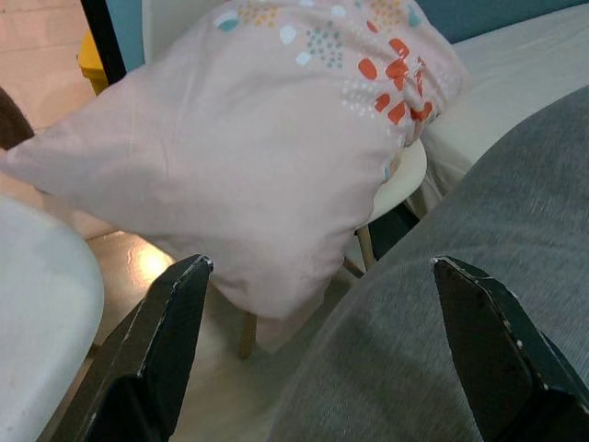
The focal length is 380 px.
> What is the depth value of the spot at pixel (x=564, y=133)?
201 millimeters
> How far does the camera sit from the spot at pixel (x=198, y=320)?
101 millimeters
> Estimate the distance that separates the spot at pixel (x=432, y=51) and the spot at pixel (x=530, y=36).
533 millimeters
